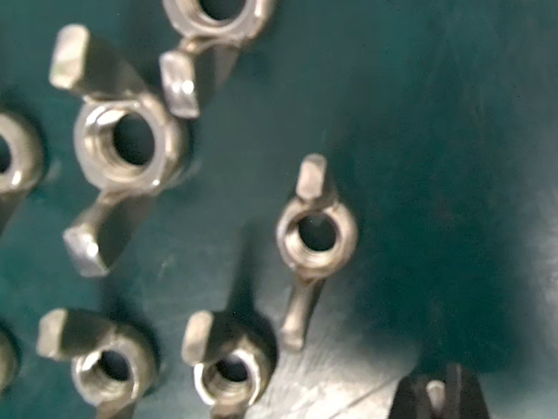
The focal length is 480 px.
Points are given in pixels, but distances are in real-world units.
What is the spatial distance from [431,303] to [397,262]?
0.01 m

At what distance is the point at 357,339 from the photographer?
0.354 ft

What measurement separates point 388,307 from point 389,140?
3.4 centimetres

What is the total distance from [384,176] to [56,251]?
0.237 ft

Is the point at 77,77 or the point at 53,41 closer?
the point at 77,77

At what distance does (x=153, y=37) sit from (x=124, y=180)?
0.03 meters

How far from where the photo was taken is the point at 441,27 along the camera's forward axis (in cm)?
8.7

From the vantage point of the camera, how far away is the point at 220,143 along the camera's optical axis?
0.345 feet

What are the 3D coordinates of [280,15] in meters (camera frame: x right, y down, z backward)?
(0.001, -0.036, -0.095)

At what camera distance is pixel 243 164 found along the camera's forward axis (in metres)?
0.10

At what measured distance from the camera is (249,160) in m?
0.10

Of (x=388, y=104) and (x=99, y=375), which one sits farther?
(x=99, y=375)

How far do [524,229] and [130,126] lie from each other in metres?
0.08

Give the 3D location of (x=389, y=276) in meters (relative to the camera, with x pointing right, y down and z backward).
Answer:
(0.024, 0.013, -0.102)

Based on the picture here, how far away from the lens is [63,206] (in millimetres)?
118

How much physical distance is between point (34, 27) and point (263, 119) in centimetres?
4.9

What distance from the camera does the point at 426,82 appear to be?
0.297ft

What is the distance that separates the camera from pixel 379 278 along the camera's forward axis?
0.10 meters

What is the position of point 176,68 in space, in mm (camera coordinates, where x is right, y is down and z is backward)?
(-16, -23, -86)

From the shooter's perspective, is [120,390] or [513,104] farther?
[120,390]

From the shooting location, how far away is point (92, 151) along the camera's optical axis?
105mm
